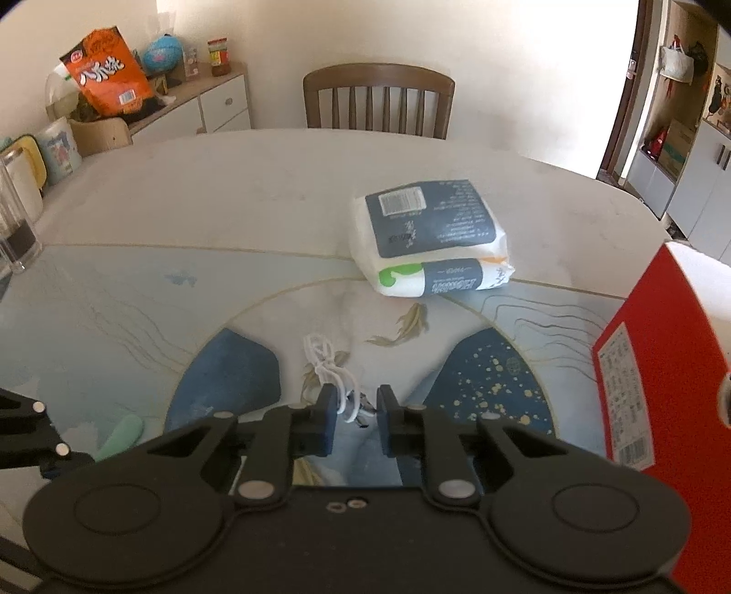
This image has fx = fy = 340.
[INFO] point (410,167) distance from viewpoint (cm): 39.5
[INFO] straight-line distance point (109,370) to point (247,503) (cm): 22.9
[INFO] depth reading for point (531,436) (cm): 7.7
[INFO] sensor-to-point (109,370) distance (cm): 20.5
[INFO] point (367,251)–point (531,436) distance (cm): 18.3
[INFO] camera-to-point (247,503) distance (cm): 5.1
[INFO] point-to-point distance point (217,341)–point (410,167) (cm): 31.0
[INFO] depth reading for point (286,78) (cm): 93.5
